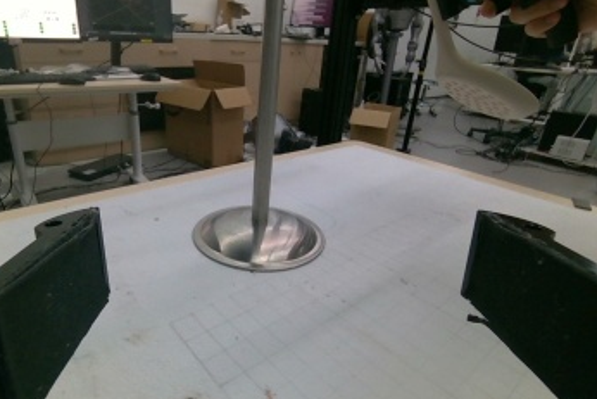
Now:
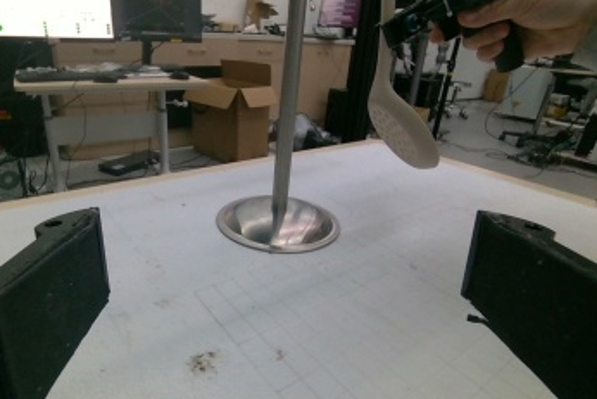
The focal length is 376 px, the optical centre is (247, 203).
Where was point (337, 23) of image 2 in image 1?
[309, 23]
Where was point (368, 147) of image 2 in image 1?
[345, 150]
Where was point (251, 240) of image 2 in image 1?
[230, 258]
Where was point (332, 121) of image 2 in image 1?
[306, 121]
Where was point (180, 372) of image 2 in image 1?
out of view
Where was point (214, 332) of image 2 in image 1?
[193, 371]
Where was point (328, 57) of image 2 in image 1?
[301, 57]
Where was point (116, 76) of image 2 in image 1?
[84, 78]
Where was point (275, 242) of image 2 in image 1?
[256, 259]
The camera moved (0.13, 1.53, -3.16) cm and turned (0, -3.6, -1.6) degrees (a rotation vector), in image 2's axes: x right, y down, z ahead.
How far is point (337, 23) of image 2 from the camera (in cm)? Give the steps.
Same point in image 1: (309, 23)
Lens distortion: small
Without the rotation = (309, 23) rotated by (0, 3.6, 1.6) degrees = (339, 23)
Parallax in x = 339 - 337 = 2 px, too small to triangulate
Depth: about 347.8 cm
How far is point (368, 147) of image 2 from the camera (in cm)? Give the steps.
Same point in image 1: (345, 150)
Lens distortion: small
Without the rotation = (345, 150) rotated by (0, 3.6, 1.6) degrees = (372, 152)
Parallax in y = 152 - 147 = 5 px, too small to triangulate
Depth: about 80.1 cm
